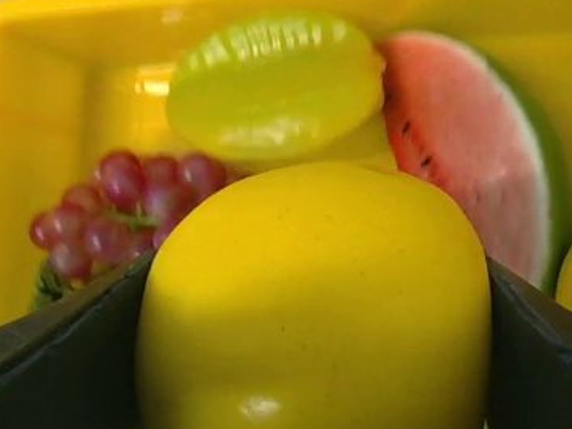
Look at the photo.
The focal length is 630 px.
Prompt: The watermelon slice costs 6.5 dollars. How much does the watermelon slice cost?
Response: 6.5 dollars

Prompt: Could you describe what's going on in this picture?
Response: A large, smooth yellow fruit-like object fills the foreground, with dark gripper fingers on either side of it. Behind it, in a bright yellow container, are a bunch of reddish-purple grapes, a glossy yellow-green fruit and a watermelon slice. The items behind look somewhat blurry.

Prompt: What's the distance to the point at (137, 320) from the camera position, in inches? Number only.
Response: 5.2

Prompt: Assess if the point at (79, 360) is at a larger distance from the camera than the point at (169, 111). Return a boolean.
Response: False

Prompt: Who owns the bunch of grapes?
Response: I can't tell that from the photo.

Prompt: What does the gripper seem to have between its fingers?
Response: A rounded yellow fruit-like object

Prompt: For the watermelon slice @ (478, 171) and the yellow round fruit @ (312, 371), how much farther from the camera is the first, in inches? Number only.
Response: 4.9

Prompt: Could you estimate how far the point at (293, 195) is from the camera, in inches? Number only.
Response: 4.8

